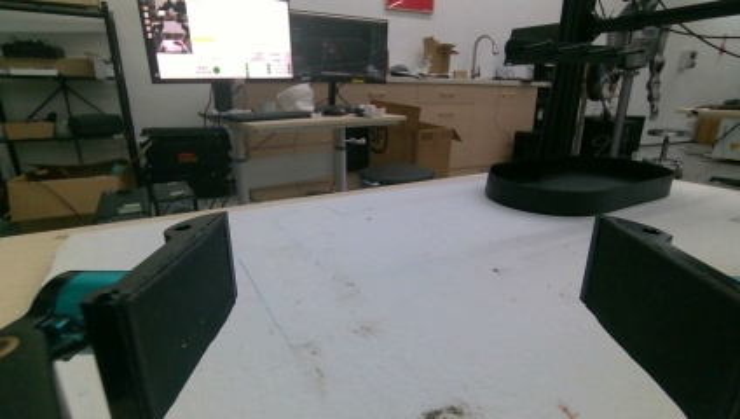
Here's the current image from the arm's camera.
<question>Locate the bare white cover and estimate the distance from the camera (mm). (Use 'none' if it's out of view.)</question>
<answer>(x=411, y=288), 279 mm</answer>
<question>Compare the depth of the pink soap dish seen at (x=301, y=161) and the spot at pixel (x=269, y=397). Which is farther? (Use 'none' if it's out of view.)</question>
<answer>none</answer>
